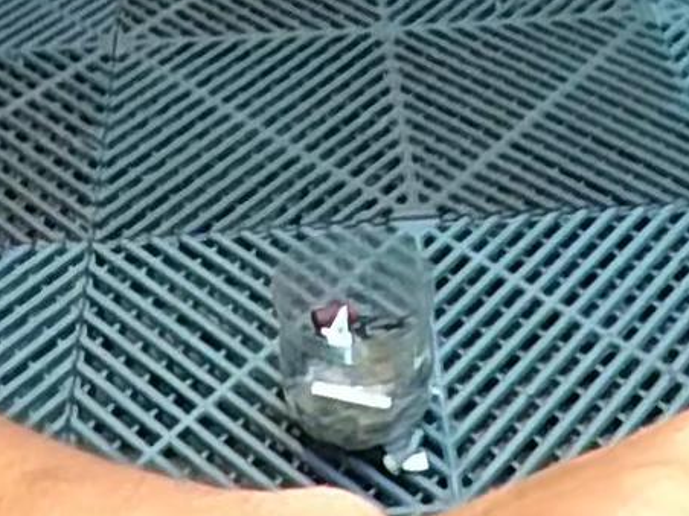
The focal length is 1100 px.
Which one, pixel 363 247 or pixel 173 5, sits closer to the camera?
pixel 363 247

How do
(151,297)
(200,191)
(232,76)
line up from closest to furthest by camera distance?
1. (151,297)
2. (200,191)
3. (232,76)

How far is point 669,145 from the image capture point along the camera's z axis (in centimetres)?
71.8

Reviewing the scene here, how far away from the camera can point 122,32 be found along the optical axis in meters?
0.86

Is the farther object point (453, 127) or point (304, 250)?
point (453, 127)

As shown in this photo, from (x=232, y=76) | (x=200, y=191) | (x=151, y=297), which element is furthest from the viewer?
(x=232, y=76)

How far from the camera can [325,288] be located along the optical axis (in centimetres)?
65.4

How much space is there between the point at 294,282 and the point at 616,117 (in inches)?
9.95

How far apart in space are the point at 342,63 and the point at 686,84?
0.24 meters

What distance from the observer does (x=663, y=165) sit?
2.313 ft

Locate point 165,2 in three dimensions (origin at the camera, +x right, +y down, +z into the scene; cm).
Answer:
(-14.0, -20.0, 86.2)

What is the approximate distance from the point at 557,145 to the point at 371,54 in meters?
0.16

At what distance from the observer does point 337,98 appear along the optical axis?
30.36 inches

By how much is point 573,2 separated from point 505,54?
0.09 m

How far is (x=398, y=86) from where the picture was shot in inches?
30.34

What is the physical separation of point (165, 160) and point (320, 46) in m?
0.16

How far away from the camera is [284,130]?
749 mm

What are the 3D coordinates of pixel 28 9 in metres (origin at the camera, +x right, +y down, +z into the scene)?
(-0.253, -0.199, 0.886)

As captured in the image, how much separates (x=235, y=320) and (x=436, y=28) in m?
0.31

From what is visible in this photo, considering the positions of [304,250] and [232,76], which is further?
[232,76]

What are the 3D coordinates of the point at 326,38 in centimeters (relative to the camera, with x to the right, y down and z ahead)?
(-1.3, -16.4, 82.3)

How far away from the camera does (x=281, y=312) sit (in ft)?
2.13

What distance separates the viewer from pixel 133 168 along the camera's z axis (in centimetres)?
72.8
